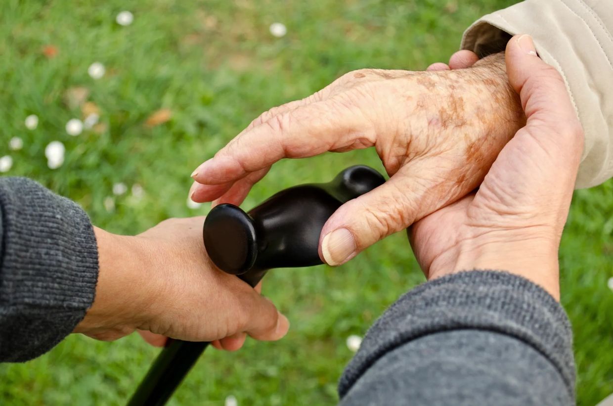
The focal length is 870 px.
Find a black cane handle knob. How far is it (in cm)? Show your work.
Pixel: (281, 226)
Endpoints: (211, 258), (382, 176)
Size in the image = √((382 − 211)² + (258 − 176)²) = 190 px
Real size ≈ 9.5 cm
Depth = focal length × real size ÷ size in the image = 870 × 9.5 ÷ 190 = 43.5 cm
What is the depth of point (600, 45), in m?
0.496
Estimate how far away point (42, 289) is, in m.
0.397
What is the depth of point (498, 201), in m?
0.455
